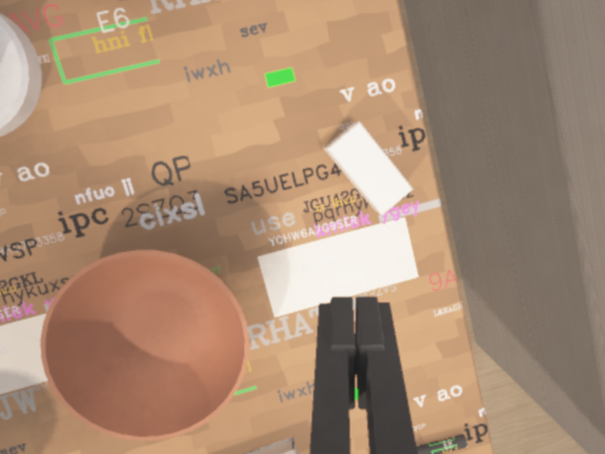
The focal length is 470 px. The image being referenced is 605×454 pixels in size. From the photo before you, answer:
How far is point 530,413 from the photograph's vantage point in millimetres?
1326

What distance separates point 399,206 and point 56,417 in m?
0.306

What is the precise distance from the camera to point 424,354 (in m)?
0.380

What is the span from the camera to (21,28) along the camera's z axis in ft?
1.067

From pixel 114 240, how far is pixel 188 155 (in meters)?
0.083

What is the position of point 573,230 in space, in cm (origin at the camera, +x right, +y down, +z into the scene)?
(40.3, 0.5, 66.8)

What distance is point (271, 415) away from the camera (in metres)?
0.382

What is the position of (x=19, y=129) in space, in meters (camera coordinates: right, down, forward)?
(-0.195, -0.068, 0.336)

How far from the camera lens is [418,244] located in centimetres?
36.5

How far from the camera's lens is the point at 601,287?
638 millimetres

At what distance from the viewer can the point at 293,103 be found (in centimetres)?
34.2

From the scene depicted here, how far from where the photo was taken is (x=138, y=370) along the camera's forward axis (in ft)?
1.192

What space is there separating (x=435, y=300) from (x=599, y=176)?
367 mm
